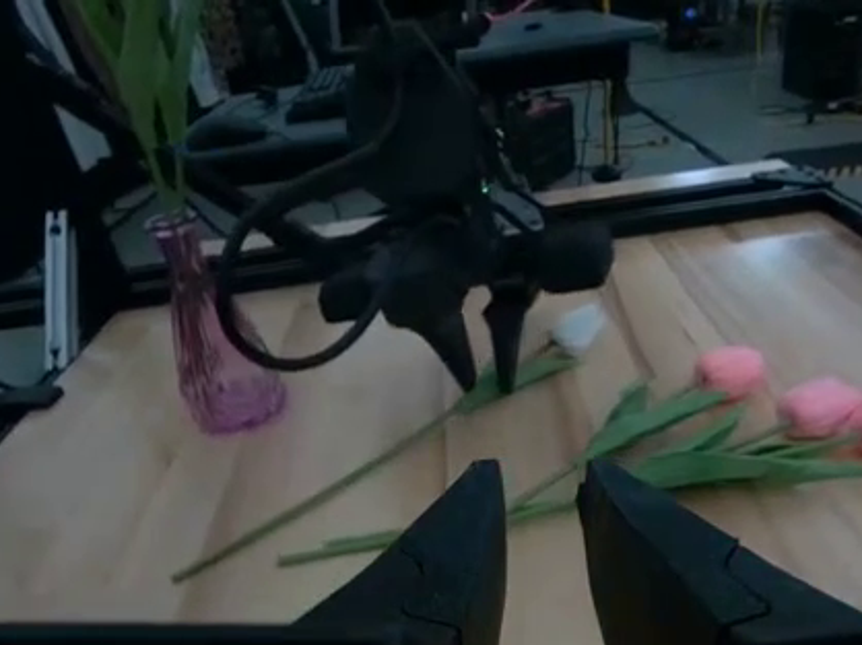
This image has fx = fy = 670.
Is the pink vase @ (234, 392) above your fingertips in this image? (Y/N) Y
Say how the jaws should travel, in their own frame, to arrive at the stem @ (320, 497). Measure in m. Left 0.107 m, down 0.150 m, forward 0.245 m
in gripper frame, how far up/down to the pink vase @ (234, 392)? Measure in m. Down 0.115 m
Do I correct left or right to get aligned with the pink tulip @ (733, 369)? Right
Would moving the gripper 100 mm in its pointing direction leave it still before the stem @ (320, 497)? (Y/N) Y
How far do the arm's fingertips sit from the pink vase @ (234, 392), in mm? About 386 mm
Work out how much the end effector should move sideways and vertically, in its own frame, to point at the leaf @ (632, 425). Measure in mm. Right 78 mm, down 115 mm
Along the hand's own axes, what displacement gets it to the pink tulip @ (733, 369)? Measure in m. Right 0.145 m, down 0.090 m, forward 0.299 m
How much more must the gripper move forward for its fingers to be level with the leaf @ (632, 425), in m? About 0.270 m
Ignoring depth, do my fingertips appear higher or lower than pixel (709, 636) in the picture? Higher
